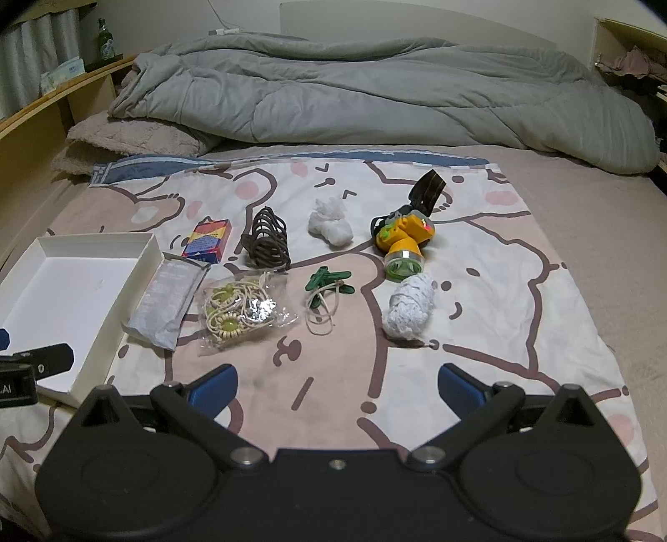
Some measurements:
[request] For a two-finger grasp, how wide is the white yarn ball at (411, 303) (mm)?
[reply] 45mm
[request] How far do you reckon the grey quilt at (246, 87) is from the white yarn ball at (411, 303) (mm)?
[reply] 714mm
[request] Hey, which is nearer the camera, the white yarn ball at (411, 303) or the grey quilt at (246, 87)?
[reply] the white yarn ball
